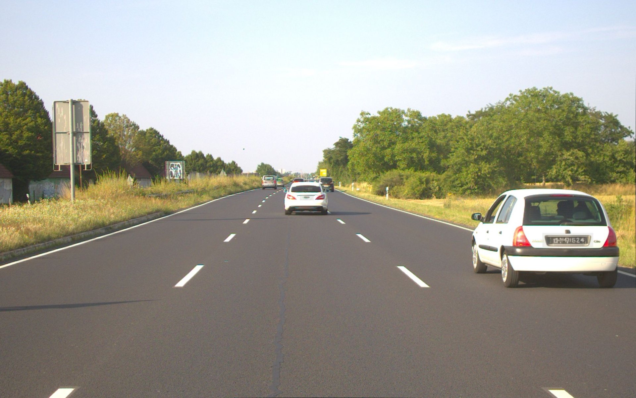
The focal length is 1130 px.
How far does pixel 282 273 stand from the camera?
18.8 metres

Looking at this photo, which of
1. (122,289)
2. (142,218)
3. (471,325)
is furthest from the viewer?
(142,218)

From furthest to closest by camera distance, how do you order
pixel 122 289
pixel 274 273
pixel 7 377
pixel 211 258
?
pixel 211 258, pixel 274 273, pixel 122 289, pixel 7 377

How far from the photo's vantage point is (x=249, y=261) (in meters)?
21.4

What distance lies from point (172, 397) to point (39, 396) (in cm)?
93

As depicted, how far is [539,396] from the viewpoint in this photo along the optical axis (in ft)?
26.7

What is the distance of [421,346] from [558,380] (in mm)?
2073

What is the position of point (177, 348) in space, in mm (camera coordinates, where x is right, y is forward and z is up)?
(-1266, 10373, -1390)

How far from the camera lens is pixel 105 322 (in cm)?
1216

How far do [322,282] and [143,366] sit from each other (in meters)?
7.90

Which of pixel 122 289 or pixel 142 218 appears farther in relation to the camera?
pixel 142 218

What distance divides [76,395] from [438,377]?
282cm

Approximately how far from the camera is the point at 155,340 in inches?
426

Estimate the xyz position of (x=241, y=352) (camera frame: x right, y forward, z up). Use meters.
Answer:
(-0.67, 10.22, -1.40)

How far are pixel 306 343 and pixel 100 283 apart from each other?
278 inches

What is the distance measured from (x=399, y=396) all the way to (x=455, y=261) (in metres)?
13.7

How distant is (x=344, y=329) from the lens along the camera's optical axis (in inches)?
467

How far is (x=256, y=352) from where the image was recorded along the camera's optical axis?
1021 cm

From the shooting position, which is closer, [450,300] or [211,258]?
[450,300]

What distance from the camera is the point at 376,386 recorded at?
8.54 m

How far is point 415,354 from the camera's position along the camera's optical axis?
10031 mm

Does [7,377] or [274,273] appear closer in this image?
[7,377]

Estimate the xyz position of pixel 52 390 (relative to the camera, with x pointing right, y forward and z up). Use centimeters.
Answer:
(-193, 833, -143)
